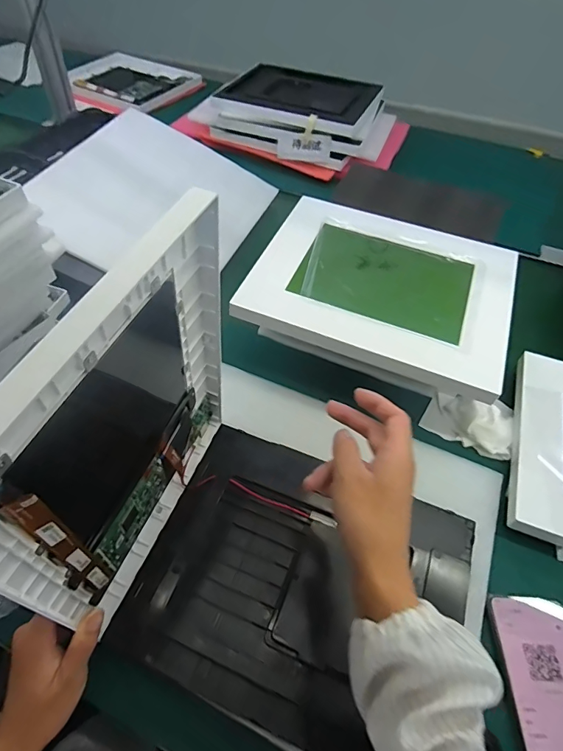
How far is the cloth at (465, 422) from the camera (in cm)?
54.5
